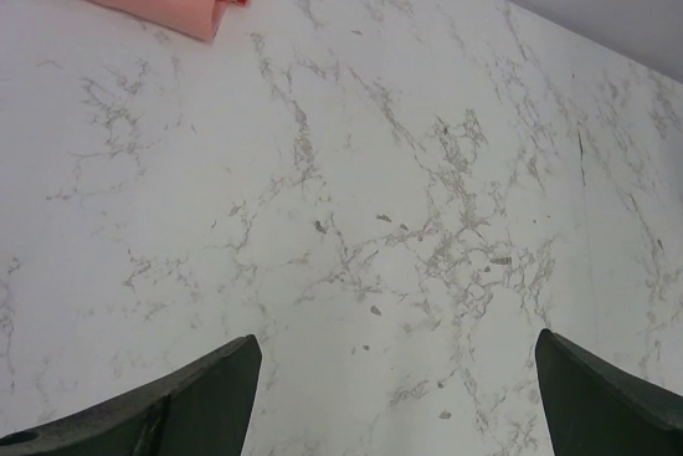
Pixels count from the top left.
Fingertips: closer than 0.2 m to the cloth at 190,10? no
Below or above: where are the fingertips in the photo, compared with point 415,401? above
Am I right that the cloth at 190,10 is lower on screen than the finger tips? no
